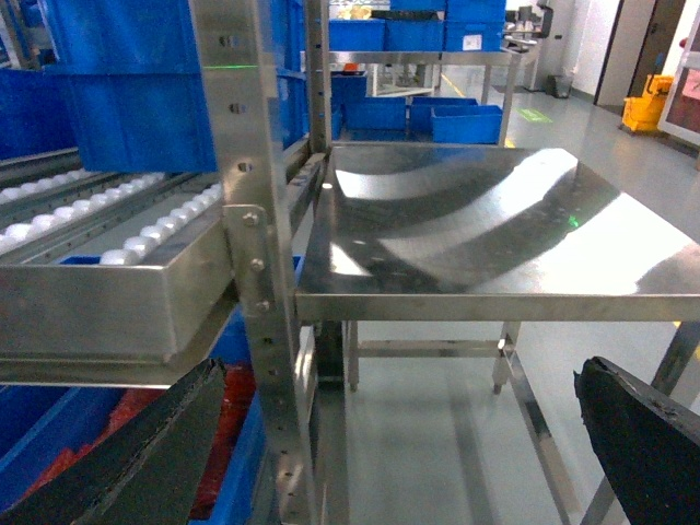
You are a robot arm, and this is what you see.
Let me check the distance from the surface at 164,153 to the surface at 438,261.
(A) 0.504 metres (B) 0.246 metres
A
Let me check the distance from the surface at 289,489 to the surface at 471,280.
(A) 0.405 metres (B) 0.849 metres
A
Let me check the distance from the surface at 615,372 to the surface at 293,292.
(A) 0.594 metres (B) 0.420 metres
B
depth of the surface at 289,489
(A) 0.640 metres (B) 1.317 metres
A
